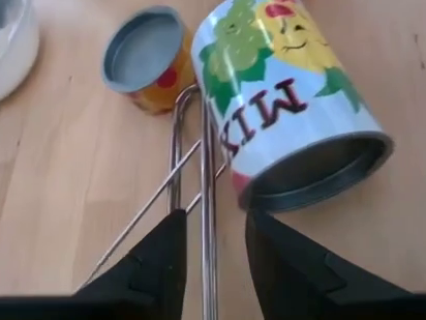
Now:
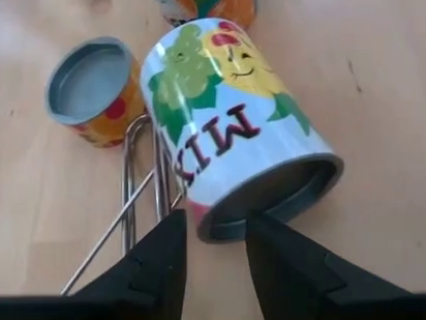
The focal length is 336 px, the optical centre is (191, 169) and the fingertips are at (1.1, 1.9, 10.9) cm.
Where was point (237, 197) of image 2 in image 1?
[280, 170]
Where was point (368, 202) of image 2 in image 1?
[418, 183]
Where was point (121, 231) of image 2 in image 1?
[167, 195]
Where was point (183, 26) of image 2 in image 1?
out of view
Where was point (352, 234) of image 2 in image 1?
[398, 214]
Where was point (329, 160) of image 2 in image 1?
[378, 138]
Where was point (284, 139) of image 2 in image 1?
[332, 115]
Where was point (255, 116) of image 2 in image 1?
[304, 91]
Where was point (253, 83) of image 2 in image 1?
[305, 56]
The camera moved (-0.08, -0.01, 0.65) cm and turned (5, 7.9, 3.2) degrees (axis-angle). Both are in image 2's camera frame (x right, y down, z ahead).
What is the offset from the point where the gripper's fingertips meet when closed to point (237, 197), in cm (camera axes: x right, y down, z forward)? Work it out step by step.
Match in image 1: (280, 170)
Lens distortion: small
Without the rotation = (280, 170) rotated by (-5, -7.9, -3.2) degrees = (233, 195)
Disparity in x = 233 - 237 = -4 px, too small to triangulate
Estimated depth ≈ 13.5 cm
Right of the camera = (x - centre x) * depth / focal length = (237 - 191) * 13.5 / 336 = 1.8 cm
Down from the camera = (y - centre y) * depth / focal length = (197 - 169) * 13.5 / 336 = 1.1 cm
Offset = (right, down, depth) - fingertips = (1.8, 1.1, 13.5) - (1.1, 1.9, 10.9) = (0.7, -0.8, 2.6) cm
Between the fingers? no
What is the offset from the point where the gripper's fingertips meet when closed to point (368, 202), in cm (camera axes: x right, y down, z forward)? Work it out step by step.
Match in image 1: (418, 183)
Lens distortion: small, but there's too little parallax to triangulate reliably
Estimated depth ≈ 15.1 cm
Right of the camera = (x - centre x) * depth / focal length = (368 - 191) * 15.1 / 336 = 8.0 cm
Down from the camera = (y - centre y) * depth / focal length = (202 - 169) * 15.1 / 336 = 1.5 cm
Offset = (right, down, depth) - fingertips = (8.0, 1.5, 15.1) - (1.1, 1.9, 10.9) = (6.9, -0.4, 4.2) cm
Between the fingers? no
